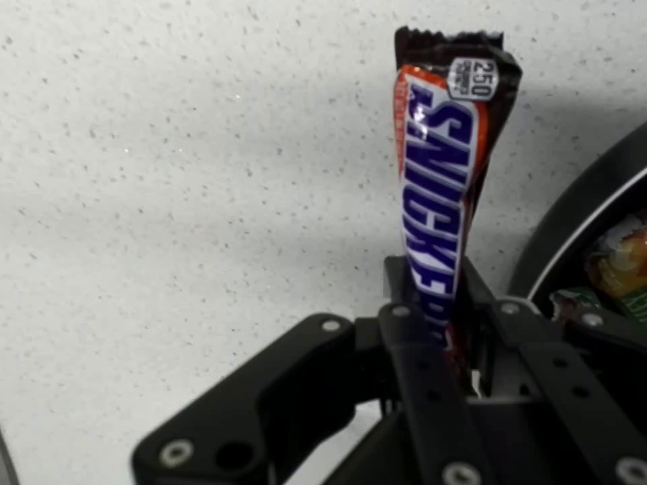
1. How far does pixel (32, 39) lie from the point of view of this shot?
roughly 23.2cm
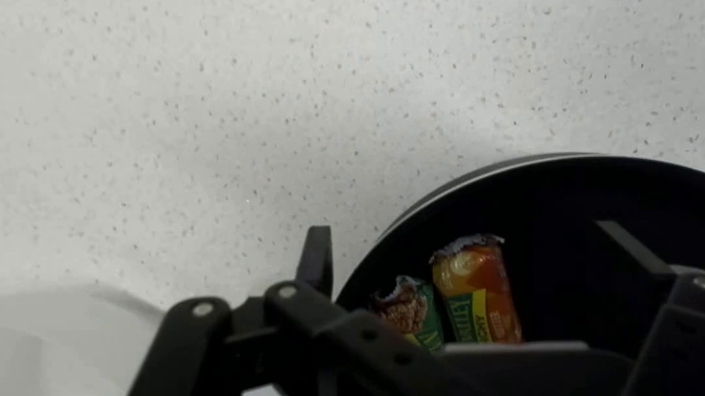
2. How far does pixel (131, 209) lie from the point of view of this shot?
roughly 31.9cm
